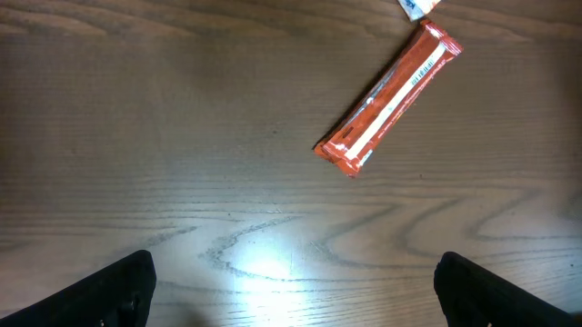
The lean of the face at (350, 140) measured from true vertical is 82°.
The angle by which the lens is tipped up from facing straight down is 13°.
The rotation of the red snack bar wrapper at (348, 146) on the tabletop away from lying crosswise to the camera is 50°.
